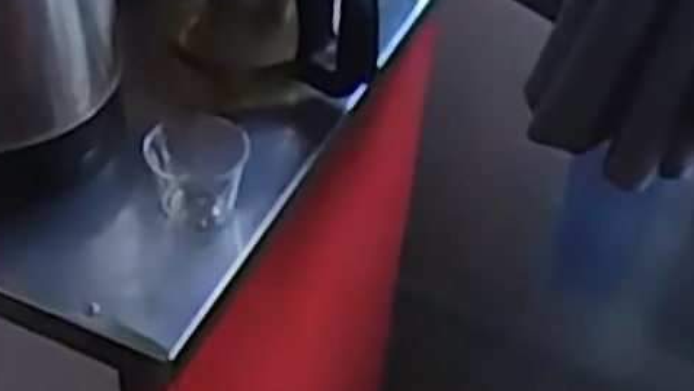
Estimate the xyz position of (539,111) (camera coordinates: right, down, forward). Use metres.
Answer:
(0.117, -0.052, 0.734)

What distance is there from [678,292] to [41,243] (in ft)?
3.007

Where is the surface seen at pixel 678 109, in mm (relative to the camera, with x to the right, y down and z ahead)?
(194, -51, 717)

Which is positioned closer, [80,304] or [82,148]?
[80,304]

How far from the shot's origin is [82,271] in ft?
1.982

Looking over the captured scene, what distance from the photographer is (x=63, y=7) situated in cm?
59.0

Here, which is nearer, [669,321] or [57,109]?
[57,109]

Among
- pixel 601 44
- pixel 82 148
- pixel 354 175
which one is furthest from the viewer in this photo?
pixel 354 175

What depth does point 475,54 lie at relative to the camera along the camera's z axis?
3.804 ft

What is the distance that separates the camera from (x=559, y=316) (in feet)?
4.602

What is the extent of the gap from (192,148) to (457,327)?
861 mm

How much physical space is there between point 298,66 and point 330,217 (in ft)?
1.928

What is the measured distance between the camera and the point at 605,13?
2.334 ft

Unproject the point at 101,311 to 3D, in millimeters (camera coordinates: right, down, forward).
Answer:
(-123, 59, 576)

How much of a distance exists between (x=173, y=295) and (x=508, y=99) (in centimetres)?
67.1

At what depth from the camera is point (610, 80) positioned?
28.37 inches

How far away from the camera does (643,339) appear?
1.394 meters

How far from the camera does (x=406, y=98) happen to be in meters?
1.223

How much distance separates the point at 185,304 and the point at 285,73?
0.563 ft

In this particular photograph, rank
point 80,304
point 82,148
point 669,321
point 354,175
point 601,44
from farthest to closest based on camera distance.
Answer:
point 669,321 > point 354,175 > point 601,44 > point 82,148 > point 80,304

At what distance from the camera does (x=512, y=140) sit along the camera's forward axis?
1.242m

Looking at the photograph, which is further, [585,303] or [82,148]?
[585,303]

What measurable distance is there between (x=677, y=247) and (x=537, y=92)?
63.9 centimetres
